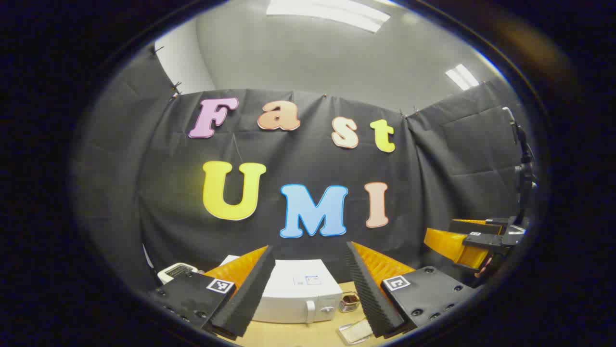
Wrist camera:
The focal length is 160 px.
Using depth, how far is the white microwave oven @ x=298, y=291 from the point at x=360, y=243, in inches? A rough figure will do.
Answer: It comes to 22 in.
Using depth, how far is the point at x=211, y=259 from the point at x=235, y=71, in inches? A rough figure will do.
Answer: It comes to 106 in.
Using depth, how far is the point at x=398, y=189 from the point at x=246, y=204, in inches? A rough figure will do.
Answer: It comes to 38 in.
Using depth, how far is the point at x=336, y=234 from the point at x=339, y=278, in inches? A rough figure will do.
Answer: It comes to 13 in.
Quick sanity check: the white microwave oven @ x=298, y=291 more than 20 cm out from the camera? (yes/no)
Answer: Yes
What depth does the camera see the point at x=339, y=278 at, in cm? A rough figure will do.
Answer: That's 71 cm.
